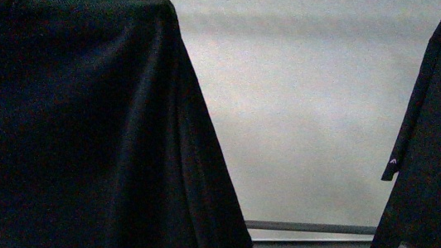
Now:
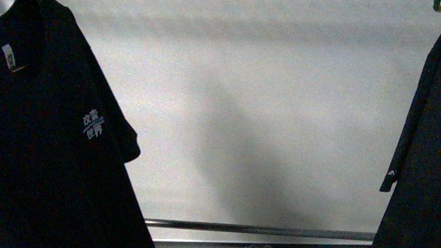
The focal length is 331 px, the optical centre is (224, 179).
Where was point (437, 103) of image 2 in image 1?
[439, 88]
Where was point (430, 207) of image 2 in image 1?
[433, 196]
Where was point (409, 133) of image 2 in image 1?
[411, 121]
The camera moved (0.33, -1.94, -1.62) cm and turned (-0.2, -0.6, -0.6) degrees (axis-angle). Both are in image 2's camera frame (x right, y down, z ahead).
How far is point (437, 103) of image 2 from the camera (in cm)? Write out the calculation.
Match in image 1: (439, 88)
Lens distortion: small
Without the rotation = (439, 88) rotated by (0.2, 0.6, 0.6) degrees = (445, 88)
Shift in y = 88 - 103 = -15 px
Pixels from centre = 88 - 179 = -91 px
Depth = (focal length * move down - pixels from centre * move ahead) / shift = (331 * (-1.94) - (-91) * (-1.62)) / (-15) = (-642.14 - 147.42) / (-15) = -789.56 / (-15) = 52.6 cm
